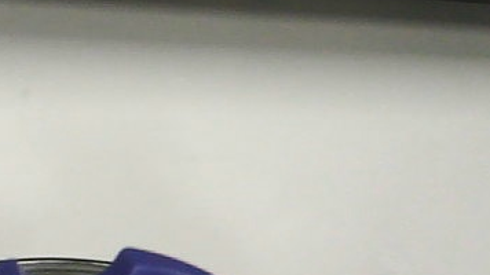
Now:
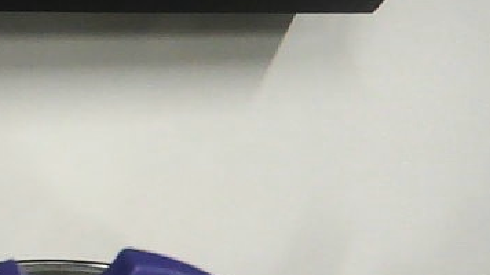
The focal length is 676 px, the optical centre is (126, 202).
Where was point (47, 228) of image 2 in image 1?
[314, 213]
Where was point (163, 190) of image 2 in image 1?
[435, 190]
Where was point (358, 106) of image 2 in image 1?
out of view
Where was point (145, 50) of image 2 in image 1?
[451, 42]
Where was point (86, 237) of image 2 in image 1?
[348, 227]
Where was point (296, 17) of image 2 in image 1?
out of view
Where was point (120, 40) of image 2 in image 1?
[428, 30]
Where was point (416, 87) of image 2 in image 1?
out of view
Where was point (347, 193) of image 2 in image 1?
out of view
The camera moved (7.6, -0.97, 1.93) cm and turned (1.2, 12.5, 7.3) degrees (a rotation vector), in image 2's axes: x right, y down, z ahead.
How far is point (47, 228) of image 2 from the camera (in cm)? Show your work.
In image 1: (314, 213)
Lens distortion: small
With the camera's turn undone = (314, 213) rotated by (-1.2, -12.5, -7.3) degrees = (163, 213)
Disparity in x = 163 - 47 = 116 px
Pixels from centre = 163 - 126 = 37 px
Depth = (focal length × move right - pixels from centre × move ahead) / disparity = (676 × 7.6 - 37 × 1.93) / 116 = (5137.6 - 71.41) / 116 = 5066.19 / 116 = 43.7 cm
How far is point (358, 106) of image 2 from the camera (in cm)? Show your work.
In image 1: out of view, so can't triangulate
Depth ≈ 53.2 cm
